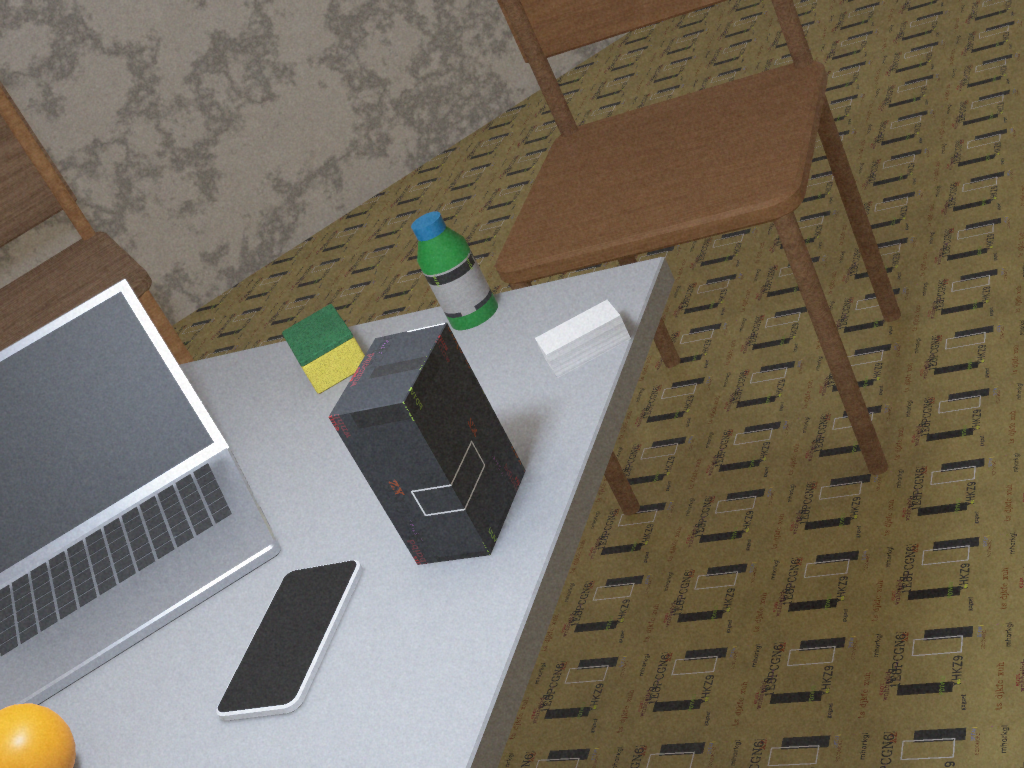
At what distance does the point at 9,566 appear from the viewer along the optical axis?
1352mm

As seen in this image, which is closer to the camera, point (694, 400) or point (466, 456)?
point (466, 456)

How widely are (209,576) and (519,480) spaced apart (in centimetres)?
27.4

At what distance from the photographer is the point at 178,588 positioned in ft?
3.98

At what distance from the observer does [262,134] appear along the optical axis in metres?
3.61

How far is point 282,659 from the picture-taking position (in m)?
1.08

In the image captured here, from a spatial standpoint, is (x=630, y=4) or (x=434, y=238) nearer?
(x=434, y=238)

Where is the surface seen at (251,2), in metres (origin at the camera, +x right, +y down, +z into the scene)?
(-0.620, -0.908, 3.501)

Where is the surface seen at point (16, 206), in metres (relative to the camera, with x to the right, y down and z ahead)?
(-0.959, -0.344, 2.847)

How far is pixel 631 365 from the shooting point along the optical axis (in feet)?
4.09

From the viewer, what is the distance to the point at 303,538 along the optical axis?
1217 mm

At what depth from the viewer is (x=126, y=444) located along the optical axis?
1.38m

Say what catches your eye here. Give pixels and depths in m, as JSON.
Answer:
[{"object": "box", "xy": [429, 444], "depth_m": 1.036}, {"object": "bottle", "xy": [453, 273], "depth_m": 1.368}]

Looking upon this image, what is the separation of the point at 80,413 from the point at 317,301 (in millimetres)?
2020

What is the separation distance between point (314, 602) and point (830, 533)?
3.482 feet

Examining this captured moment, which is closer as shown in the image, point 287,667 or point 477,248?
point 287,667

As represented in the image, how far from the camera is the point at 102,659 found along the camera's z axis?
1.19m

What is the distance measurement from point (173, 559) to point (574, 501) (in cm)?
37.2
